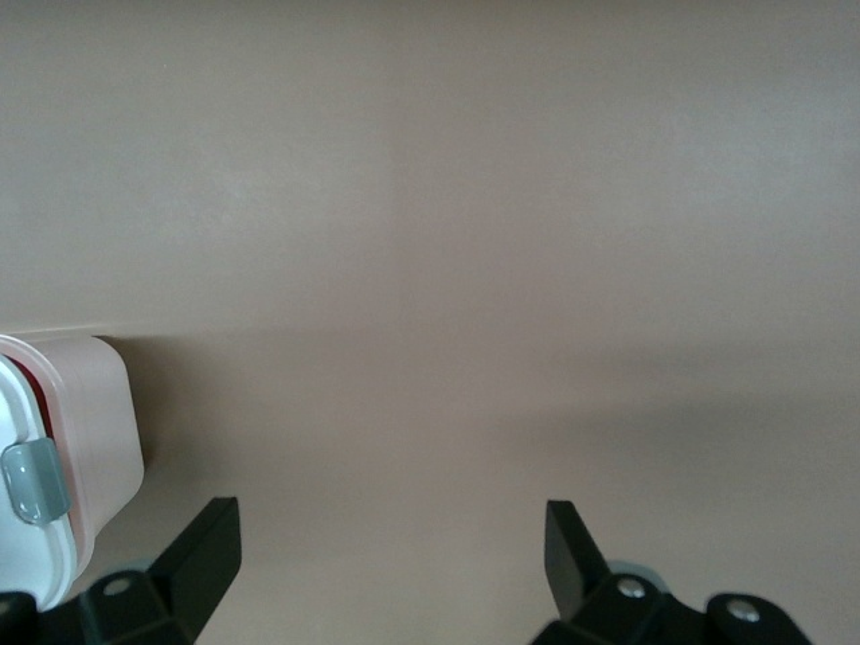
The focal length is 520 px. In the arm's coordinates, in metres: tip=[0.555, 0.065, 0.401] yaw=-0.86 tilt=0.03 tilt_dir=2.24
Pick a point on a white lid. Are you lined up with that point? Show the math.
White lid: pixel (36, 543)
Going straight down, the gripper lands at: (430, 337)
Gap right in the image: about -0.334 m
Gap up in the image: about -0.153 m
Image right, in the arm's axes = (cos(yaw), sin(yaw)) = (cos(-0.86), sin(-0.86)) = (0.652, -0.758)
Image up, in the arm's axes = (-sin(yaw), cos(yaw)) = (0.758, 0.652)
Move = gap right * image right + gap up * image up = -0.334 * (0.652, -0.758) + (-0.153) * (0.758, 0.652) = (-0.334, 0.153) m
Target = tip + move = (0.555, 0.065) + (-0.334, 0.153) = (0.221, 0.218) m
Length of the move = sqrt((-0.334)^2 + 0.153^2) = 0.367 m
Lined up (within 0.02 m)? 0.367 >= 0.02, so no
